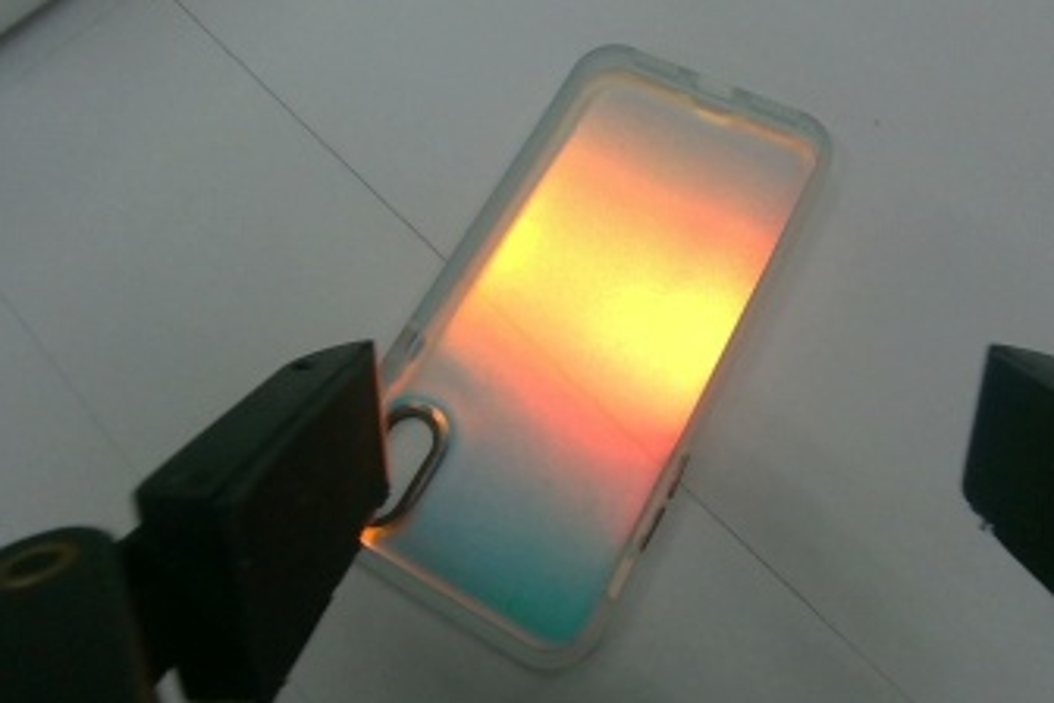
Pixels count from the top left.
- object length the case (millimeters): 155
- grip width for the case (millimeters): 76
